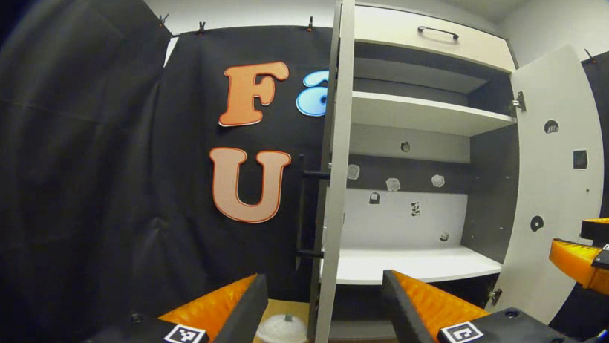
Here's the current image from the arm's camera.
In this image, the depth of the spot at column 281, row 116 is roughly 1035 millimeters.
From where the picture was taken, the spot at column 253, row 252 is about 1042 millimeters away.
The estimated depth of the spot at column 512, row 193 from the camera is 498 millimeters.
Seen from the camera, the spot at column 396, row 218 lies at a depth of 797 millimeters.
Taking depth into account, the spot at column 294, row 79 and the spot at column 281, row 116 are 211 millimeters apart.
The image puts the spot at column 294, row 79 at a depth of 1026 millimeters.
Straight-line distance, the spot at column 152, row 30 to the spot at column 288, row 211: 1315 millimeters.
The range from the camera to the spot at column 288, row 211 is 1025 millimeters.
